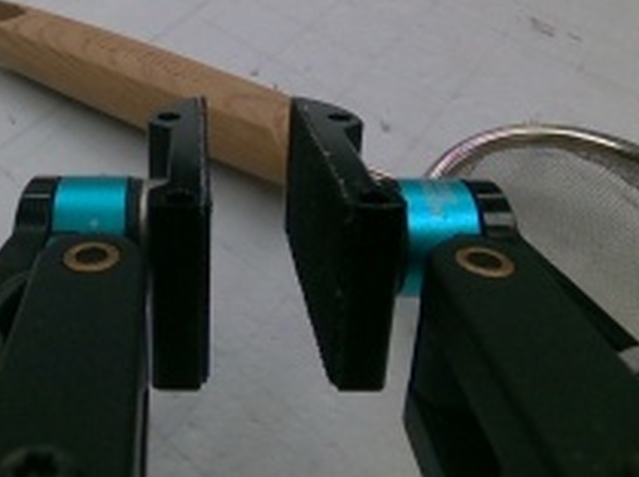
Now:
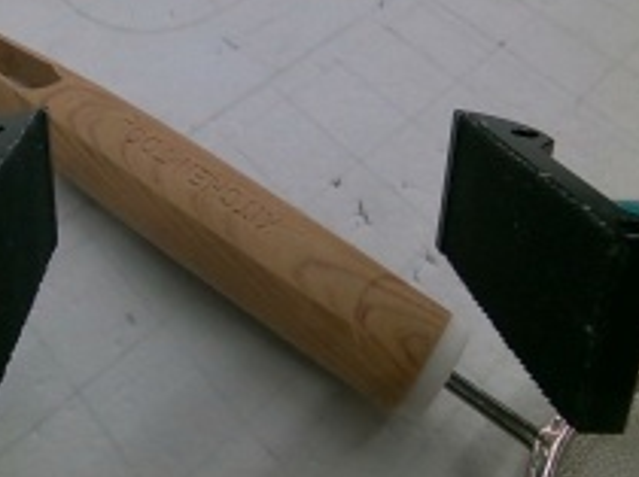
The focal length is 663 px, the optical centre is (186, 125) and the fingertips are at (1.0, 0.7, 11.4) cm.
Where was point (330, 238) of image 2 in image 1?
[250, 84]
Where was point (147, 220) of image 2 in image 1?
[107, 94]
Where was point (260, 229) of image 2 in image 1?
[196, 82]
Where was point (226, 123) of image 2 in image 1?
[163, 42]
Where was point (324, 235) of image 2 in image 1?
[245, 82]
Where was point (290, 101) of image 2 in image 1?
[212, 24]
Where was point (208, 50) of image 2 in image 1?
out of view
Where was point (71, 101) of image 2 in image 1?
[38, 24]
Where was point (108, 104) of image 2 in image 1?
[68, 23]
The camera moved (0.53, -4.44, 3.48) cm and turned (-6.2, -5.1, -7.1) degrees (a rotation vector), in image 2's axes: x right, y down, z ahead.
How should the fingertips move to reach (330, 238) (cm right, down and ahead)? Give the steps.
Same point in image 1: (250, 84)
Lens distortion: small
Without the rotation = (250, 84) rotated by (6.2, 5.1, 7.1) degrees = (321, 23)
Shift in y = 23 - 238 = -215 px
Pixels from centre = 23 - 125 = -102 px
Depth = (focal length × move down - pixels from centre × move ahead) / shift = (663 × (-4.44) - (-102) × 3.48) / (-215) = (-2943.72 - (-354.96)) / (-215) = -2588.76 / (-215) = 12.0 cm
Right of the camera = (x - centre x) × depth / focal length = (330 - 186) × 12.0 / 663 = 2.6 cm
Down from the camera = (y - centre y) × depth / focal length = (238 - 125) × 12.0 / 663 = 2.0 cm
Offset = (right, down, depth) - fingertips = (2.6, 2.0, 12.0) - (1.0, 0.7, 11.4) = (1.6, 1.3, 0.6) cm
If I closed now, would that point be between the fingertips? maybe
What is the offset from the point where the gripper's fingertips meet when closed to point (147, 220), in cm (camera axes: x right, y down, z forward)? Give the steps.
Same point in image 1: (107, 94)
Lens distortion: small
Without the rotation = (107, 94) rotated by (6.2, 5.1, 7.1) degrees = (175, 16)
Shift in y = 16 - 220 = -204 px
Pixels from centre = 16 - 125 = -109 px
Depth = (focal length × move down - pixels from centre × move ahead) / shift = (663 × (-4.44) - (-109) × 3.48) / (-204) = (-2943.72 - (-379.32)) / (-204) = -2564.4 / (-204) = 12.6 cm
Right of the camera = (x - centre x) × depth / focal length = (147 - 186) × 12.6 / 663 = -0.7 cm
Down from the camera = (y - centre y) × depth / focal length = (220 - 125) × 12.6 / 663 = 1.8 cm
Offset = (right, down, depth) - fingertips = (-0.7, 1.8, 12.6) - (1.0, 0.7, 11.4) = (-1.7, 1.1, 1.2) cm
If I closed now, would that point be between the fingertips? maybe
